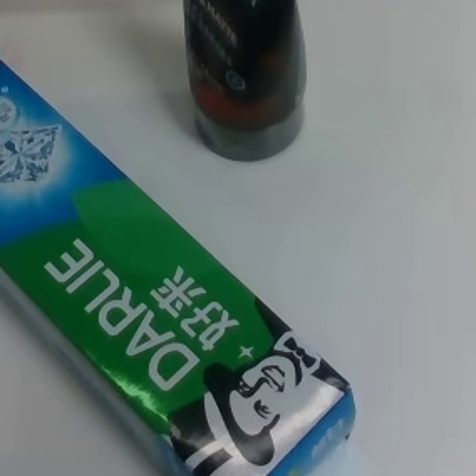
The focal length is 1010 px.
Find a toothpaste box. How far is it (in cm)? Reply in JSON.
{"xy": [227, 396], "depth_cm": 33.0}
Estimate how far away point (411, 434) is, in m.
0.363
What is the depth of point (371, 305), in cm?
39.1
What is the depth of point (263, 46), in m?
0.360
